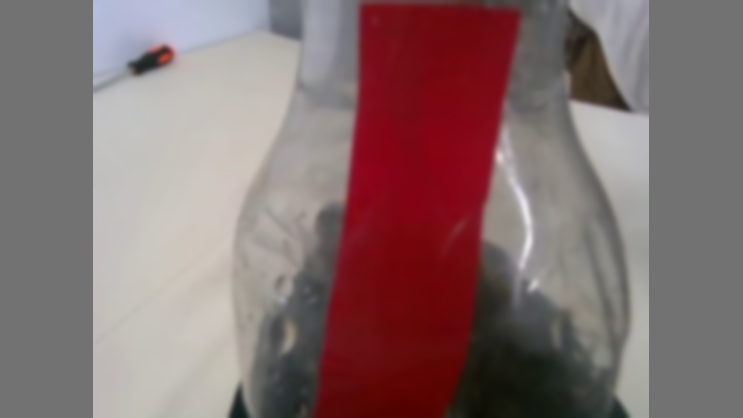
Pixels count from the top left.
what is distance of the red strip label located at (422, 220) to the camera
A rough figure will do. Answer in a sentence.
I'd estimate 0.07 metres.
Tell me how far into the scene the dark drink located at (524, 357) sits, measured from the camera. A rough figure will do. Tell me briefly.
Close to 0.06 metres.
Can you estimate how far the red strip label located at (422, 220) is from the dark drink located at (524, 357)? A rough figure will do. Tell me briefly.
About 0.03 metres apart.
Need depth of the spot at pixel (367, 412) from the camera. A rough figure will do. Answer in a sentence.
Its depth is about 0.06 metres.
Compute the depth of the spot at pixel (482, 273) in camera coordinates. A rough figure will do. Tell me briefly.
Estimated at 0.07 metres.
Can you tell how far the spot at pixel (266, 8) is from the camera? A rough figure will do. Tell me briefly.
0.85 metres or so.
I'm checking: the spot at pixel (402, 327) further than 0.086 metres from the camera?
no
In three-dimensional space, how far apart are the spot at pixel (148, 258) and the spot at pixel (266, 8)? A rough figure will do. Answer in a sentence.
My estimate is 0.77 metres.
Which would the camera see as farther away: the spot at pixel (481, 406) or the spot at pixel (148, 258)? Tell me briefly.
Looks like the spot at pixel (148, 258).
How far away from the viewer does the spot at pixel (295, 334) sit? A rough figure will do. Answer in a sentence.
The depth is 0.07 metres.
